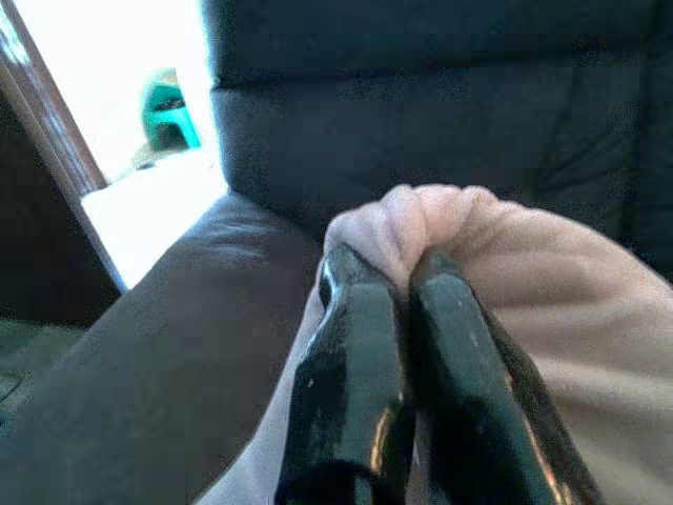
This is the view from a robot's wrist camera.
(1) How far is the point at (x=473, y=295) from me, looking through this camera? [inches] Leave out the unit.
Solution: 2.9
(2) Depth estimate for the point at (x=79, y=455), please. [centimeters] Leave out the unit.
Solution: 34.0
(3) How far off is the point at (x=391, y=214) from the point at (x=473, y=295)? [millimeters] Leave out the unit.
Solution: 29
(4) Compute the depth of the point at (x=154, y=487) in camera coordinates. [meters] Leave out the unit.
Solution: 0.334
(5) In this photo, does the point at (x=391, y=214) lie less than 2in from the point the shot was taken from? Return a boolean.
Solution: false
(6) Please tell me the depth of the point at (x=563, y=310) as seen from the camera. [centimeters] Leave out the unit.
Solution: 10.1
